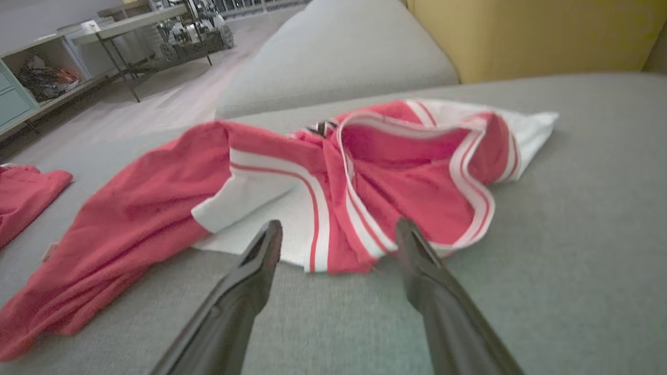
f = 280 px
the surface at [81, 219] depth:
22 centimetres.
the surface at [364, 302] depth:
18 centimetres.
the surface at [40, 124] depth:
206 centimetres.
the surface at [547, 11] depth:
43 centimetres.
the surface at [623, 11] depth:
42 centimetres.
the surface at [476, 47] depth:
52 centimetres.
